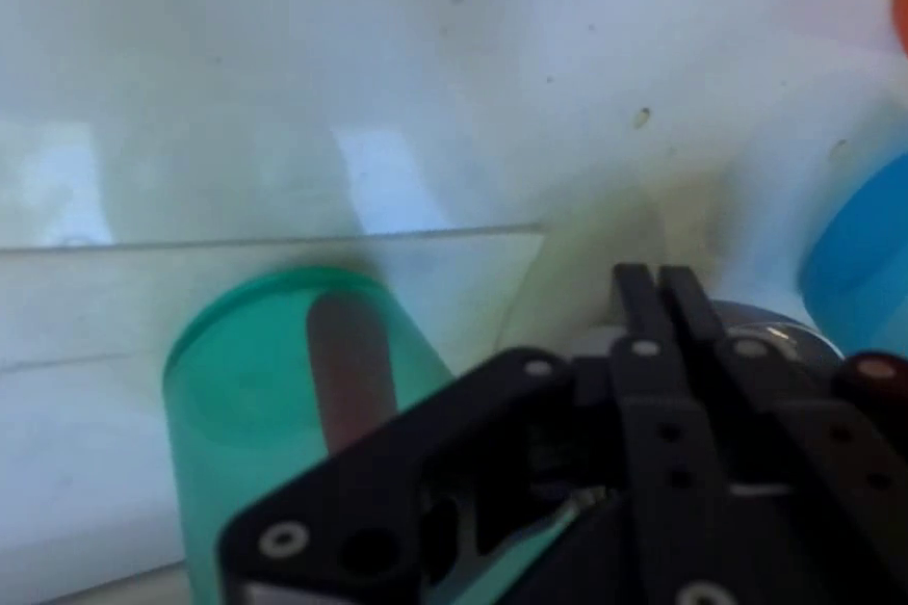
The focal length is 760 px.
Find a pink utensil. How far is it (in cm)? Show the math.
Location: (351, 367)
Edges: (312, 375), (390, 364)
Apparent size = sqrt((390 - 312)^2 + (375 - 364)^2) = 79 px
True size: about 1.8 cm
Distance = focal length * true size / apparent size = 760 * 1.8 / 79 = 17.3 cm
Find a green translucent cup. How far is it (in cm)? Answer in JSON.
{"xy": [235, 423], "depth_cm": 16.6}
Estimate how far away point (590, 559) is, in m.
0.084
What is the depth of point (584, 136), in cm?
21.7
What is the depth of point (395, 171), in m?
0.190
